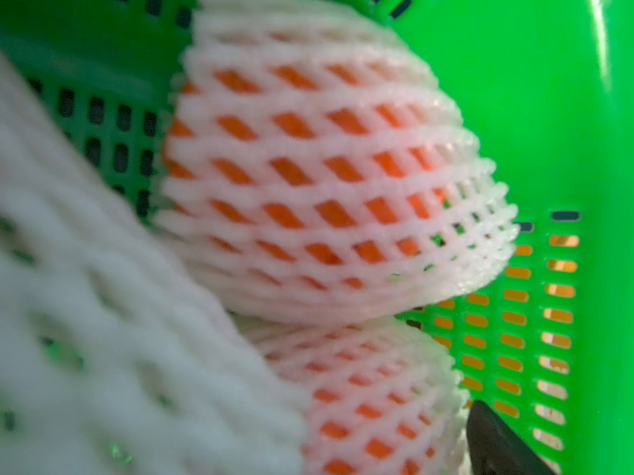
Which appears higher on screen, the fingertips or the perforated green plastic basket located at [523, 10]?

the perforated green plastic basket located at [523, 10]

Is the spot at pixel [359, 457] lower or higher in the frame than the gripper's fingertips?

lower

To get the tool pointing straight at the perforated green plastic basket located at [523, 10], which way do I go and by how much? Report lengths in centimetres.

right by 5; up by 10

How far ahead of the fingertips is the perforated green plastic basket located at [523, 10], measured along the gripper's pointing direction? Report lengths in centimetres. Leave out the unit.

3

